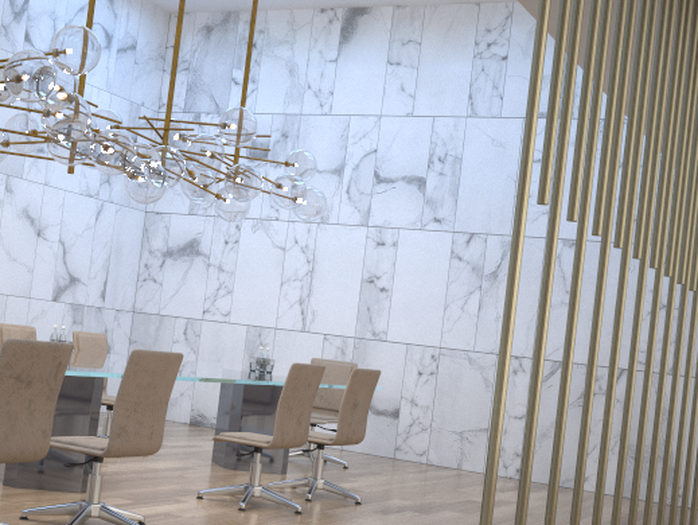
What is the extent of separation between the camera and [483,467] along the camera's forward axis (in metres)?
12.6

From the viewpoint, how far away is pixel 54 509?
6.31 metres

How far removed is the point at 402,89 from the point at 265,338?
3219 mm

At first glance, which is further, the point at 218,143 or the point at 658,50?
the point at 218,143

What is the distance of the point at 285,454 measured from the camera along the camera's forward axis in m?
10.1

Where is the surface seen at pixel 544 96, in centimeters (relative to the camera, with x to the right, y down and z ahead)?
(202, -173, 1276)

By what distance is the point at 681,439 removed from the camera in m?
4.24

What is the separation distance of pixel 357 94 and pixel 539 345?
37.1 feet

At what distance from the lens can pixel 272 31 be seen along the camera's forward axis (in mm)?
14187

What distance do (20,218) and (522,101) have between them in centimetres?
546

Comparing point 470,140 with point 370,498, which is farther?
point 470,140

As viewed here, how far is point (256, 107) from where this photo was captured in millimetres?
14158

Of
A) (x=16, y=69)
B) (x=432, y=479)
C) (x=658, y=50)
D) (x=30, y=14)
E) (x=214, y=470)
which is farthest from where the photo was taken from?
(x=30, y=14)

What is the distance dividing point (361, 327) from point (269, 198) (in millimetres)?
1929

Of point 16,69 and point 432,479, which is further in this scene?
point 432,479

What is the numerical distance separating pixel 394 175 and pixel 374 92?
100 cm

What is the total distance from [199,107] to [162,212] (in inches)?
53.5

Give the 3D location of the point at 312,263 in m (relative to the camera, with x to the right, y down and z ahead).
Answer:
(-0.42, 0.01, 13.63)

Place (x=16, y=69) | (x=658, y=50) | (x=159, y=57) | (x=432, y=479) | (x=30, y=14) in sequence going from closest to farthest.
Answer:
(x=658, y=50)
(x=16, y=69)
(x=432, y=479)
(x=30, y=14)
(x=159, y=57)

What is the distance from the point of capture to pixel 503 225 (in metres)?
12.8

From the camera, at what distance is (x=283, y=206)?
9.21 m

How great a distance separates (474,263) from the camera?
42.2 feet

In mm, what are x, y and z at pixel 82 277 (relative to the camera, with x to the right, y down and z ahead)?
(-3073, 177, 13569)
